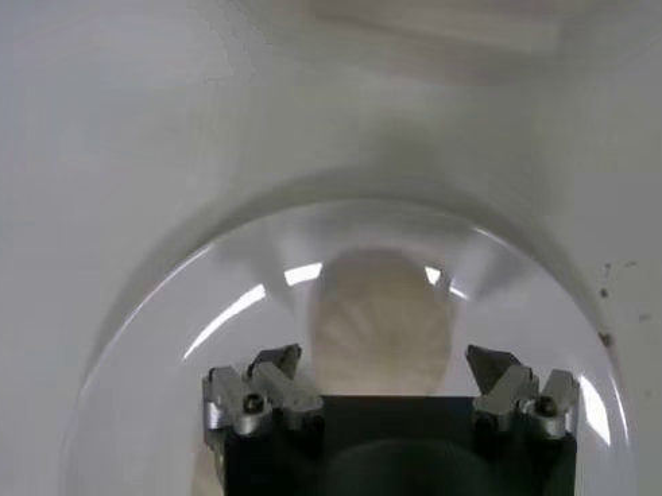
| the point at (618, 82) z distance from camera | 26.2 centimetres |
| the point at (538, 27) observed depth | 26.1 centimetres |
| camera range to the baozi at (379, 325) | 25.2 centimetres |
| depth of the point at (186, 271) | 23.7 centimetres |
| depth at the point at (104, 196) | 25.7 centimetres |
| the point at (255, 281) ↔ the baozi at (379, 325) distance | 7.4 centimetres |
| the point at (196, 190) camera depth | 25.8 centimetres |
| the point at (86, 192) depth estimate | 25.7 centimetres |
